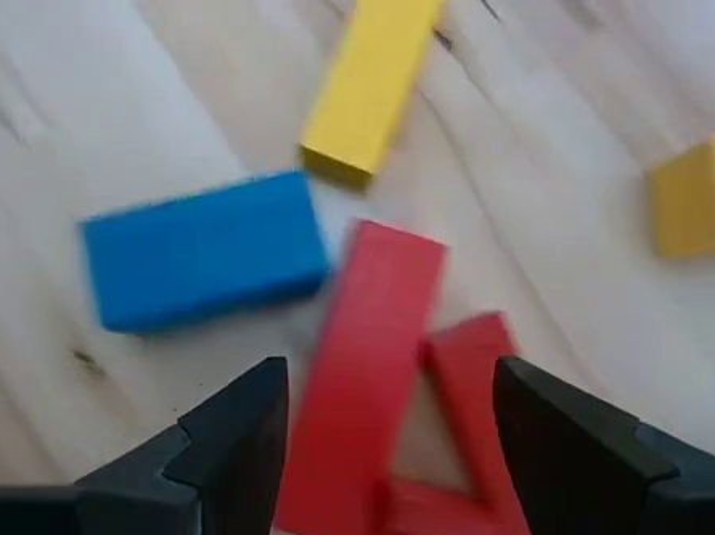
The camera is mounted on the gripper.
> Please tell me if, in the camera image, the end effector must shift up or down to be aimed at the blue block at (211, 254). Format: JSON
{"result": "up"}
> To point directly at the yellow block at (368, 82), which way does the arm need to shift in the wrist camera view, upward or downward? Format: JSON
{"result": "up"}
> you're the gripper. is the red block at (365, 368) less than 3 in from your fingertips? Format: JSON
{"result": true}
